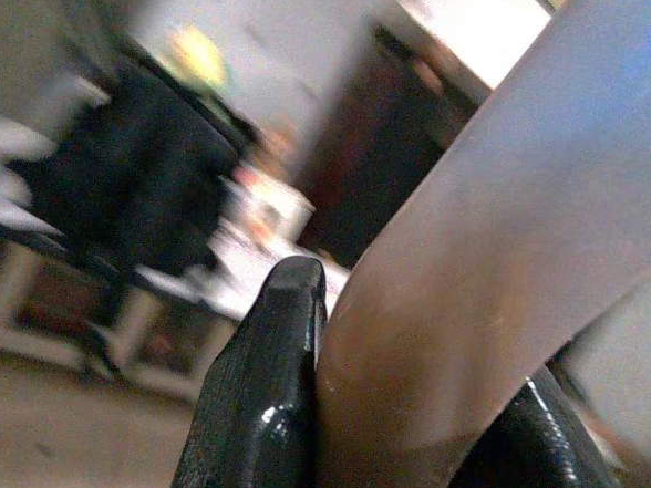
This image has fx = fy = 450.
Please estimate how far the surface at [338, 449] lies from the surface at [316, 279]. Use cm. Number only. 3.6
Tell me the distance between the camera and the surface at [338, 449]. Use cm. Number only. 5.9
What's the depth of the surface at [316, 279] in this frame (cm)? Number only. 8.9
